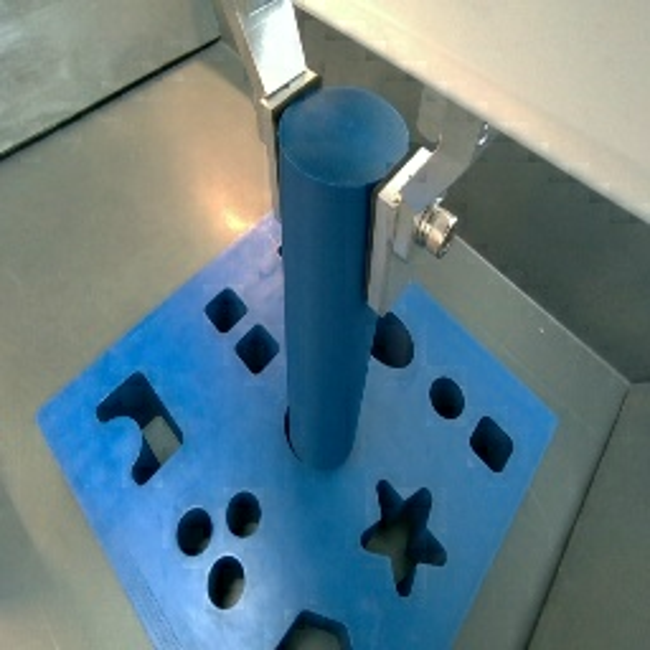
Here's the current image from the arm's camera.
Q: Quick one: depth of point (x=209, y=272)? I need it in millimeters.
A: 284 millimeters
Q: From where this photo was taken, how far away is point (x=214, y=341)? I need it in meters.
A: 0.260 meters
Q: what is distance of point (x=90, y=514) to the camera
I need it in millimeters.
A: 209 millimeters
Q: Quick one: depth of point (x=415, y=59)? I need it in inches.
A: 3.2 inches
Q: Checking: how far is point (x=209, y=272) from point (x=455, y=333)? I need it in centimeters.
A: 17.7 centimeters
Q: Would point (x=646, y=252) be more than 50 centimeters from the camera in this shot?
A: nope
